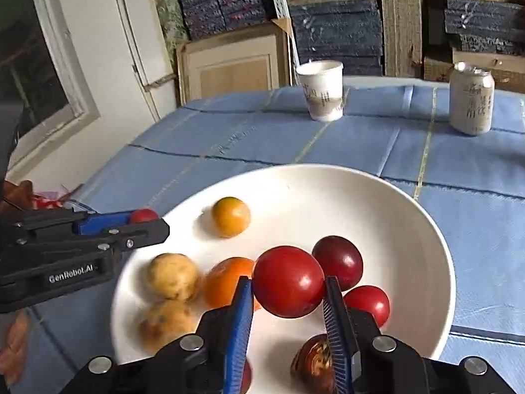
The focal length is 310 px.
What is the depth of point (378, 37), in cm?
110.2
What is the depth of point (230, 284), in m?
0.197
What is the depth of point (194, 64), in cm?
139.0
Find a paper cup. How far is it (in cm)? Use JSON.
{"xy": [321, 78], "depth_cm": 42.2}
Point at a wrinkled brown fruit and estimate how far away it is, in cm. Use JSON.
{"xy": [313, 369], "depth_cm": 15.7}
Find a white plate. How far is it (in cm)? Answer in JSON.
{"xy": [299, 204], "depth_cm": 29.8}
